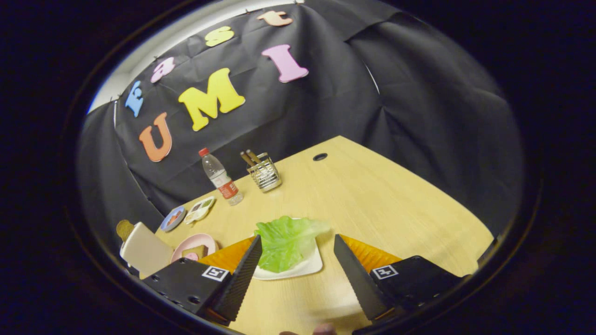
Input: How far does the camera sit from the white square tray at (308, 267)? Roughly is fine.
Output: 18cm
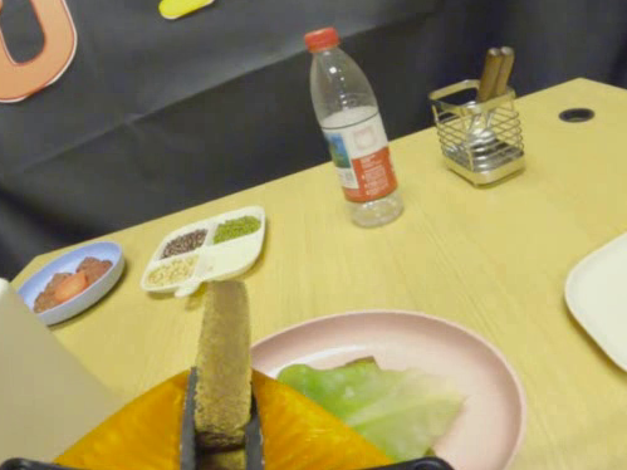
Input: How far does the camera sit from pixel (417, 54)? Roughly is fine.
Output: 71cm
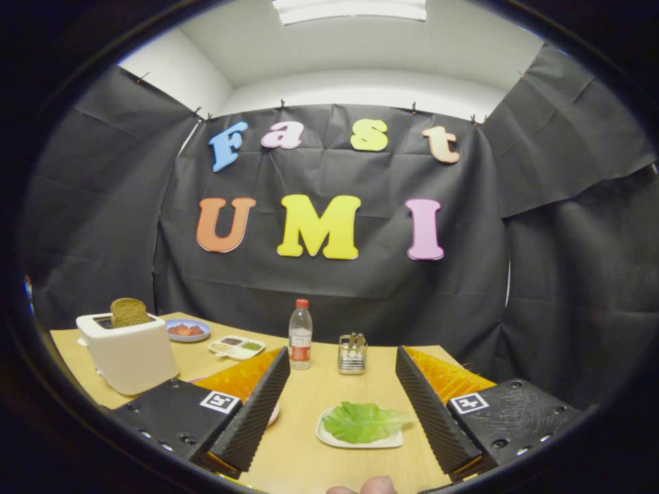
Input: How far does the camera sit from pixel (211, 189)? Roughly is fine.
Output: 107cm
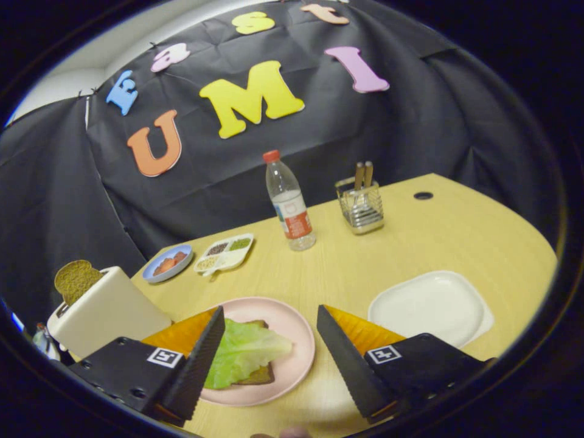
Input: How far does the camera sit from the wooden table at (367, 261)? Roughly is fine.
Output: 32cm
